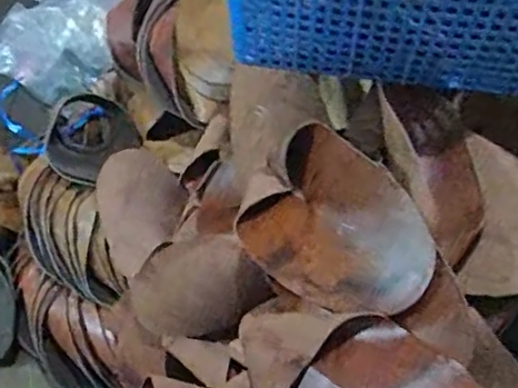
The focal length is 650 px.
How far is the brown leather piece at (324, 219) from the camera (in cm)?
65.3
